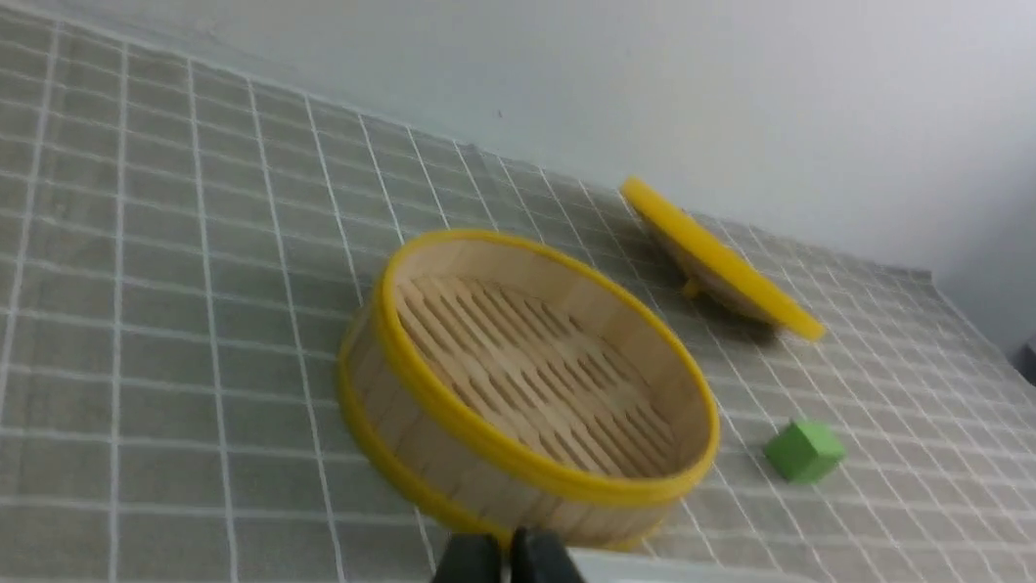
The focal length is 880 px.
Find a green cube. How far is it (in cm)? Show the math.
Position in the image: (804, 451)
Endpoints: (780, 474), (830, 429)
Apparent span = √((830 - 780)² + (474 - 429)²) = 67 px
Physical span ≈ 4.6 cm
Distance = focal length × physical span / apparent span = 880 × 4.6 / 67 = 60.4 cm
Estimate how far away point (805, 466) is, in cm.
57.7
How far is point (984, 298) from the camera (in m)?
1.045
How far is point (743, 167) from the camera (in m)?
0.863
